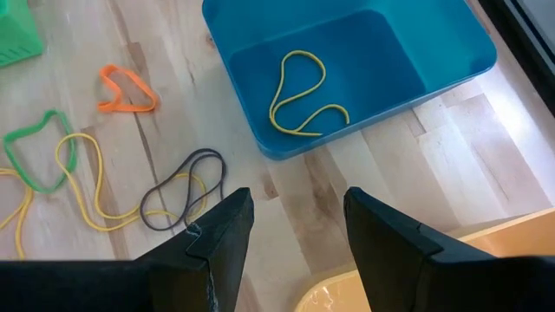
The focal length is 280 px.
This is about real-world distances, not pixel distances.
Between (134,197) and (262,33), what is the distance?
0.174 metres

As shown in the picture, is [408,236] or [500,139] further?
[500,139]

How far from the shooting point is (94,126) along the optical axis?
230mm

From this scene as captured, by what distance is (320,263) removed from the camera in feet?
0.717

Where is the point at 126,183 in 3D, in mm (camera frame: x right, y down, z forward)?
(-118, 23, 222)

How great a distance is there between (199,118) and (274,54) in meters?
0.090

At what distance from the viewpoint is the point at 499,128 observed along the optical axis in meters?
0.259

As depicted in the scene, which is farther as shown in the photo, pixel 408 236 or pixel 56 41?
pixel 56 41

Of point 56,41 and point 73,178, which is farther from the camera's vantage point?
point 56,41

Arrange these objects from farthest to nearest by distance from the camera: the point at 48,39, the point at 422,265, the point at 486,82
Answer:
the point at 486,82 → the point at 48,39 → the point at 422,265

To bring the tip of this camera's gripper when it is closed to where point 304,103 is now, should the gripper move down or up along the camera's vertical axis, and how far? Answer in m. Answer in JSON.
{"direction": "up", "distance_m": 0.062}

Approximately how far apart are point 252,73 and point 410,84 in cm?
14.5

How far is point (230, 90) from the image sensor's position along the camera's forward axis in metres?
0.248

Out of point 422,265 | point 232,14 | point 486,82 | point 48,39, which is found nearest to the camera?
point 422,265

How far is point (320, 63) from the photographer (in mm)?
256

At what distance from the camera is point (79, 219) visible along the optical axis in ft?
0.697

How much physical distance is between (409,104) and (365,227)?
142 millimetres

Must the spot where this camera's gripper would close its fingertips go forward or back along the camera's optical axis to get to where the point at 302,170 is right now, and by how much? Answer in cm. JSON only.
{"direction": "forward", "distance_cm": 12.6}

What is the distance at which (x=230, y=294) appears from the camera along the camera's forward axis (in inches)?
2.97

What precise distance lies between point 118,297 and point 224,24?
0.221 meters

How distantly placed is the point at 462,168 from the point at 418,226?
214 mm

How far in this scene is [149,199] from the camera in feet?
0.722

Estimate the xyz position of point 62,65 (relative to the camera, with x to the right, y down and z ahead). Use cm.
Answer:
(-18.5, -7.6, 24.1)

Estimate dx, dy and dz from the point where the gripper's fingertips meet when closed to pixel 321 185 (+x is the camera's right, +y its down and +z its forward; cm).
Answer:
(2.7, 0.7, 12.4)

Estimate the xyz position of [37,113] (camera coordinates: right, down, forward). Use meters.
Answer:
(-0.196, -0.033, 0.230)

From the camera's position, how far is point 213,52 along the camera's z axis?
255mm

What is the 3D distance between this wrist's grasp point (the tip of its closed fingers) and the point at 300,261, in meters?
0.126
